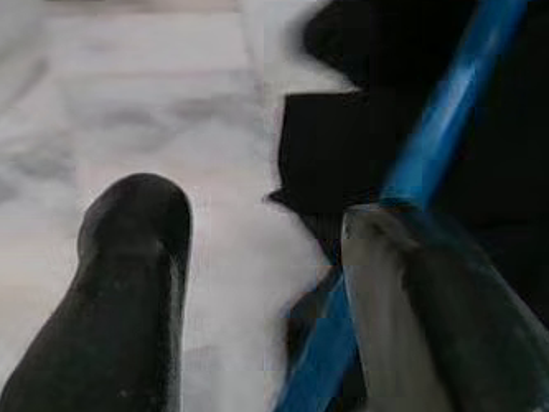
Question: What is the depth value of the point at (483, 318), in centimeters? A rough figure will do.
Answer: 7 cm

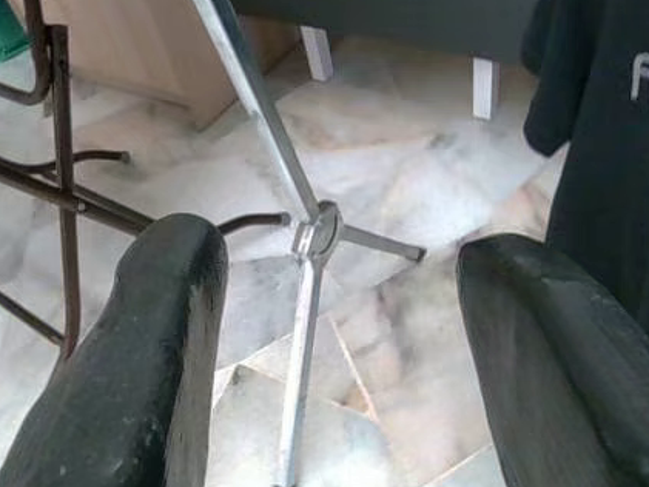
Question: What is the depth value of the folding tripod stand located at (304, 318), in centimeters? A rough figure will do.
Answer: 89 cm

